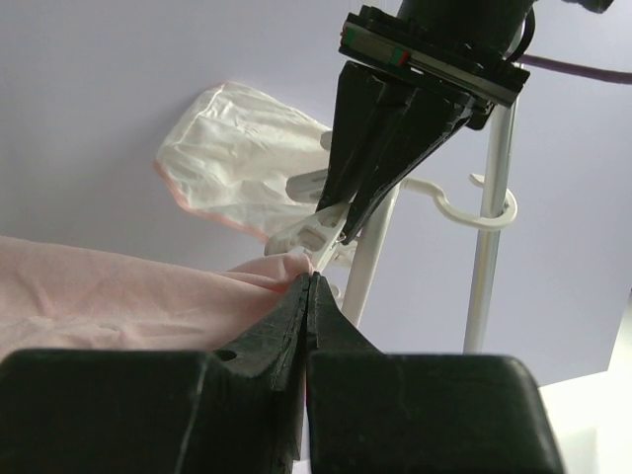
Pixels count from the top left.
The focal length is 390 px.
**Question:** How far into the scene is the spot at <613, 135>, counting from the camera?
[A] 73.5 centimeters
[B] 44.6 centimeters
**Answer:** A

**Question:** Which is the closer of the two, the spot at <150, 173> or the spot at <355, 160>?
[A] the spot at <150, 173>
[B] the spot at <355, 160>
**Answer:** B

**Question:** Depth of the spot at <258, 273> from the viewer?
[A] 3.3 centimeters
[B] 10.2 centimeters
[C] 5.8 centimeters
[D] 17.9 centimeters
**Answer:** D

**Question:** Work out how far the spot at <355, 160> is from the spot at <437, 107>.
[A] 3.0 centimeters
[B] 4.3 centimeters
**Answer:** B

